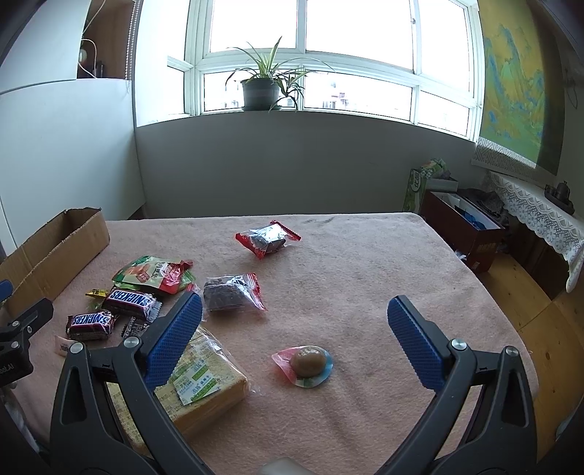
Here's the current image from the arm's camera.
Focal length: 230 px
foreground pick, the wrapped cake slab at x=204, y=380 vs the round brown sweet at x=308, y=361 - the wrapped cake slab
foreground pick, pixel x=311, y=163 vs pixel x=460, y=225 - pixel x=460, y=225
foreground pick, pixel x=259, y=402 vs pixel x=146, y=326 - pixel x=259, y=402
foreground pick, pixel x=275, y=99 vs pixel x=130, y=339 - pixel x=130, y=339
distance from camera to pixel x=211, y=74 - 118.5cm
